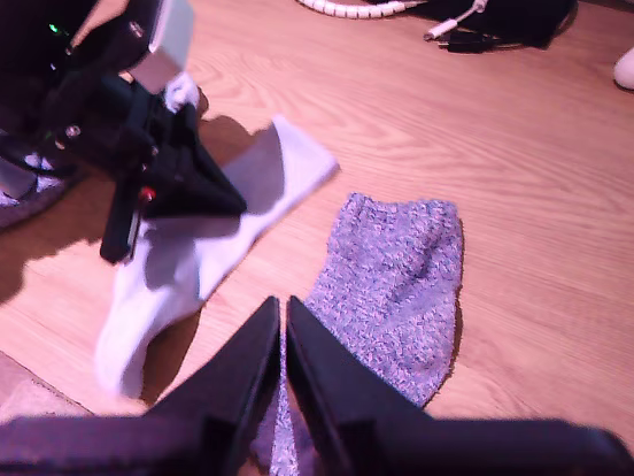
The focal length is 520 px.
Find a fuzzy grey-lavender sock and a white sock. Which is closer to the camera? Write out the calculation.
Fuzzy grey-lavender sock: pixel (383, 294), depth ≈ 32.5 cm
White sock: pixel (183, 256), depth ≈ 35.8 cm
Depths: 32.5 < 35.8
Closer to the camera: fuzzy grey-lavender sock
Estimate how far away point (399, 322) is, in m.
0.310
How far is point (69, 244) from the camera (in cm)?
38.7
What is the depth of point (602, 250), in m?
0.344
